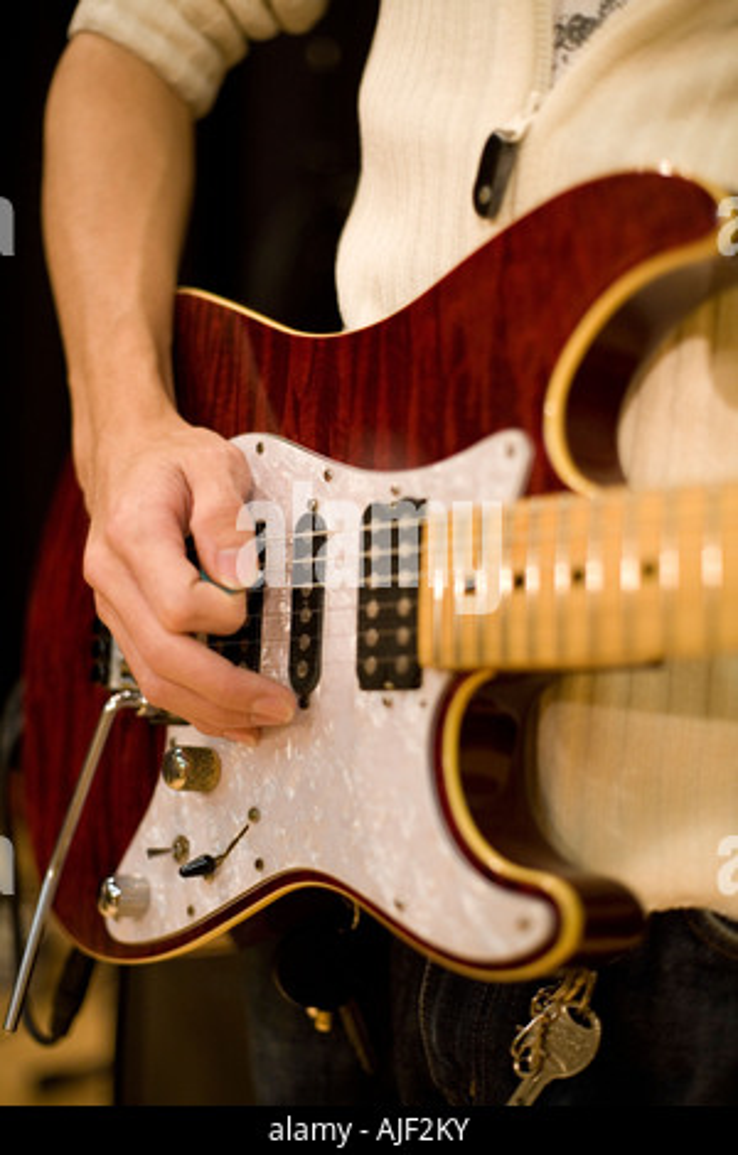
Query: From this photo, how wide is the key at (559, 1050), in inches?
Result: 1.0 inches
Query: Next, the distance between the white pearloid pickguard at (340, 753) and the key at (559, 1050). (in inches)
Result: 5.8 inches
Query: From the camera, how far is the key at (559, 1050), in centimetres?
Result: 62.1 centimetres
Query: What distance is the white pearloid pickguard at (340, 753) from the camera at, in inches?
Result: 23.9 inches
